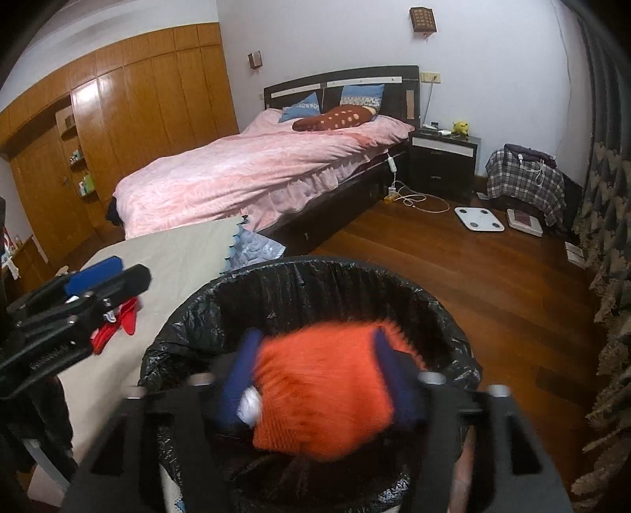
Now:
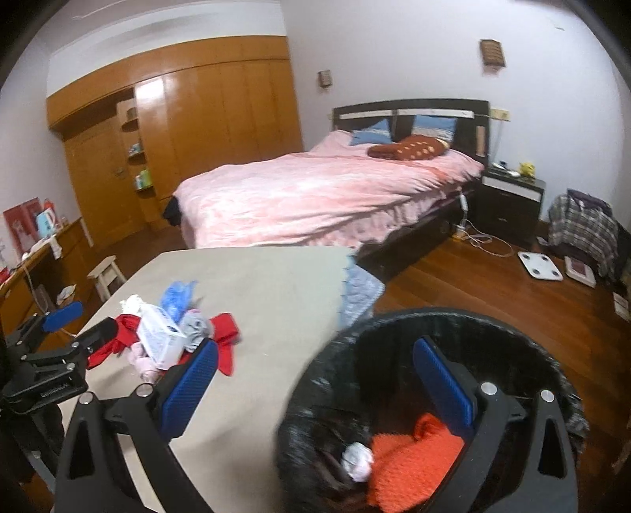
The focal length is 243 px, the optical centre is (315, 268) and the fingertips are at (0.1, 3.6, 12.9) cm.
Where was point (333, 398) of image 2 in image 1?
[187, 338]
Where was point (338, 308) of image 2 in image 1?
[220, 270]
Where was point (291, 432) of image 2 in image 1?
[147, 362]
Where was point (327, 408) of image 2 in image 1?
[180, 345]
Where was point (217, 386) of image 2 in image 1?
[116, 341]
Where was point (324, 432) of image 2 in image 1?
[188, 369]
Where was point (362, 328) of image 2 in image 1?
[221, 280]
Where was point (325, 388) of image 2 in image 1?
[179, 329]
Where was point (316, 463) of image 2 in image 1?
[163, 386]
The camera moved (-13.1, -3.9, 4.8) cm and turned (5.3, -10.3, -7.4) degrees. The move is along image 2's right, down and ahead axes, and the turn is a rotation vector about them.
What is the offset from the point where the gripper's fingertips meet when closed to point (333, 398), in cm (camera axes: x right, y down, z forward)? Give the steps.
In image 1: (187, 338)
Lens distortion: too large to triangulate
Depth ≈ 21.4 cm
Right of the camera ≈ 1.7 cm
Down from the camera ≈ 12.8 cm
From the fingertips = (right, down, depth) − fingertips = (1.7, 12.8, 21.4) − (0.1, 3.6, 12.9) = (1.6, 9.2, 8.5) cm
If I closed now, would that point be between the fingertips? no
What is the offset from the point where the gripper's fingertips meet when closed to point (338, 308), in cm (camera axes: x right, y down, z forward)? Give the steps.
In image 1: (220, 270)
Lens distortion: too large to triangulate
Depth ≈ 37.3 cm
Right of the camera = (x − centre x) × depth ÷ focal length = (338 − 315) × 37.3 ÷ 243 = 3.5 cm
Down from the camera = (y − centre y) × depth ÷ focal length = (308 − 268) × 37.3 ÷ 243 = 6.1 cm
From the fingertips = (right, down, depth) − fingertips = (3.5, 6.1, 37.3) − (0.1, 3.6, 12.9) = (3.4, 2.5, 24.4) cm
If I closed now, would that point be between the fingertips? no
